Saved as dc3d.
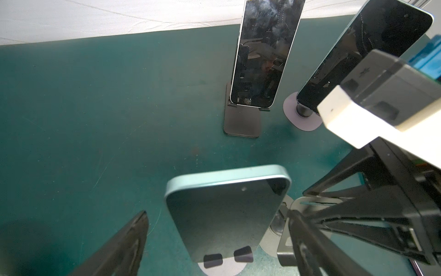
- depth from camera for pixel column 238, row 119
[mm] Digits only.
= 301
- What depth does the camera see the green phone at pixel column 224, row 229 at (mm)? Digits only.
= 117
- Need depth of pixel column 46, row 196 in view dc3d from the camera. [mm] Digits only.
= 237
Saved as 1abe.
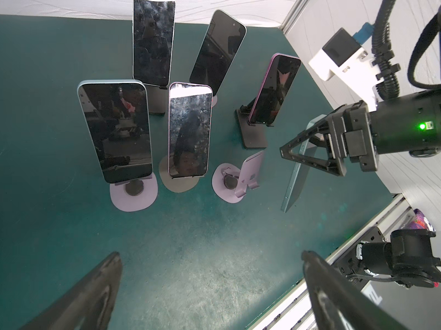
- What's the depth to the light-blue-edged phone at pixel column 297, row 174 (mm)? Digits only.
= 277
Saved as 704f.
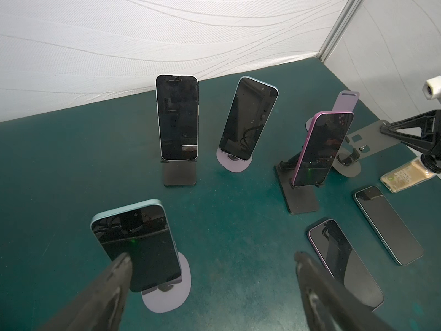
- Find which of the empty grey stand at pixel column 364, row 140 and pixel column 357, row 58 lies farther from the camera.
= pixel column 357, row 58
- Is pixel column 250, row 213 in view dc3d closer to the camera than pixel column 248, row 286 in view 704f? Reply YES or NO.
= YES
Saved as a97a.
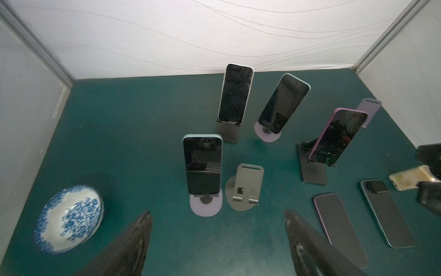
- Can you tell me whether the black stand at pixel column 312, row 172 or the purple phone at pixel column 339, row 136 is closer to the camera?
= purple phone
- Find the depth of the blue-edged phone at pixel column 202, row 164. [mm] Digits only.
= 298
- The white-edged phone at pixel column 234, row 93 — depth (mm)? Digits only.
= 411
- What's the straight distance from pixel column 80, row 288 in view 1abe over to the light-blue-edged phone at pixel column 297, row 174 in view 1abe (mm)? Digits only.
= 268
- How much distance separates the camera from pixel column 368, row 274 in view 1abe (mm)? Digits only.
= 456
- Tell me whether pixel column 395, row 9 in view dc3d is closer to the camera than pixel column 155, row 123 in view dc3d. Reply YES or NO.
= YES
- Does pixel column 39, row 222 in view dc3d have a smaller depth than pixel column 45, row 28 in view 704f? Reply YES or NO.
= YES
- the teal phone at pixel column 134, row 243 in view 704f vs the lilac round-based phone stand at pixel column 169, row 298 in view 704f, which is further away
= lilac round-based phone stand
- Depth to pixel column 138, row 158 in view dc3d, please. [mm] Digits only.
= 267
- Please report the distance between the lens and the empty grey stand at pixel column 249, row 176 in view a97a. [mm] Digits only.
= 340
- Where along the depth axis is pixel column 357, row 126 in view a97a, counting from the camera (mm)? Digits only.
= 345
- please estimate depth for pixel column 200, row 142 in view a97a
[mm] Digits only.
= 272
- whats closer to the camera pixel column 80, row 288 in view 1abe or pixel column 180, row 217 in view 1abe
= pixel column 80, row 288 in view 1abe
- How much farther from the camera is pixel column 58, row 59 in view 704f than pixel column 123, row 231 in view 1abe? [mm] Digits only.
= 57
